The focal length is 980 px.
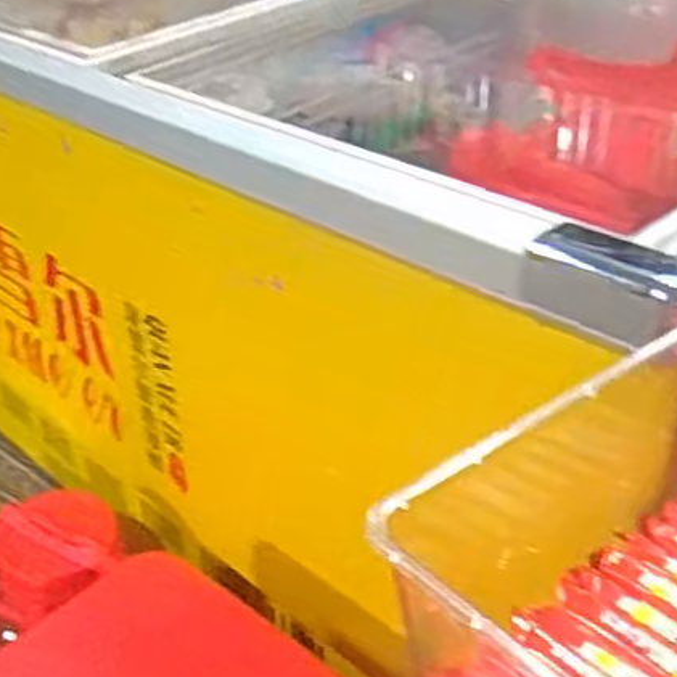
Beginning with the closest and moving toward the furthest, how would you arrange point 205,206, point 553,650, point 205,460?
1. point 553,650
2. point 205,206
3. point 205,460

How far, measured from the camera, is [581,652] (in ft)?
1.541

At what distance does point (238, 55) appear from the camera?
1.188 metres

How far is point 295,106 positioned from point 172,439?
472 mm

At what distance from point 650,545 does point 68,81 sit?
0.778 m

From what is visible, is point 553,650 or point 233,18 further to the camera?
point 233,18

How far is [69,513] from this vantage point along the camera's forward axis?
42.77 inches

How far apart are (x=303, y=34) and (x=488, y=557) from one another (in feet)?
2.895

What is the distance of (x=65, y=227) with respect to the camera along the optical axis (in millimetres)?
1123

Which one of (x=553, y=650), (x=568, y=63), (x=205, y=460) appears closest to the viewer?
(x=553, y=650)

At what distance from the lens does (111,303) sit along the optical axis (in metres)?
1.092

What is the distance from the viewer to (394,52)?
145.0 cm

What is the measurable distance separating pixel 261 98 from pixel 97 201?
32.1cm

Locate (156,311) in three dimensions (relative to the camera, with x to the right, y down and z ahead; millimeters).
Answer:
(-197, -29, 1038)

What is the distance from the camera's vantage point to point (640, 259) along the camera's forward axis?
1.992 feet

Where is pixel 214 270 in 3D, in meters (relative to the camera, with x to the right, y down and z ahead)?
(-0.128, -0.068, 0.991)

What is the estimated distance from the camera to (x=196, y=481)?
1.112 metres

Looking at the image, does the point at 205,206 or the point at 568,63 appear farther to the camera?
the point at 568,63

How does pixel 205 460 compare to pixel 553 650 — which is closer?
pixel 553 650

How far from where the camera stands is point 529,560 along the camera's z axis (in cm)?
53.5

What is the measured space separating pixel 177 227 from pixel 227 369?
155 mm

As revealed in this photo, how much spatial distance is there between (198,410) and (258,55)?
45.4 cm

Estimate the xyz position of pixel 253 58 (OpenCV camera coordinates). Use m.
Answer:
(-0.107, -0.340, 1.209)
